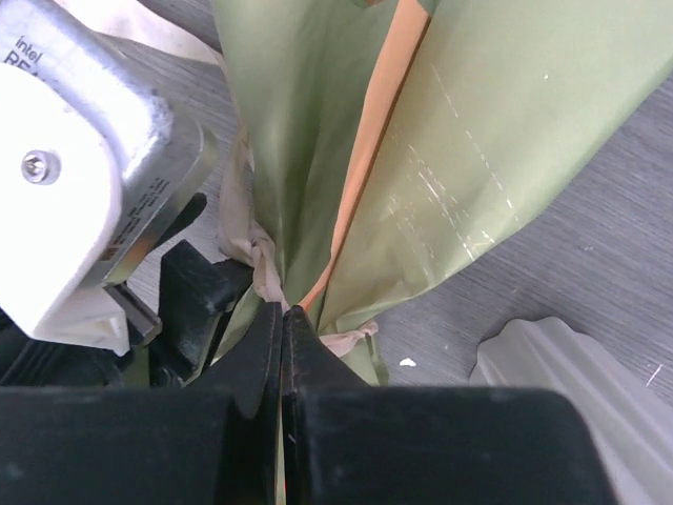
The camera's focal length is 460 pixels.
Compute the depth of the surface at (20, 196) in camera coordinates. Report lengths in inches. Just the number.
2.7
Which of the surface at (658, 152) and the surface at (80, 189) is at the greater distance from the camera?
surface at (658, 152)
closest to cam between the surface at (444, 351) and the surface at (105, 95)?
surface at (105, 95)
Find the real distance, not the image one, between the surface at (643, 312) and the surface at (80, 189). Report lengths in inches. Just the number.
12.8
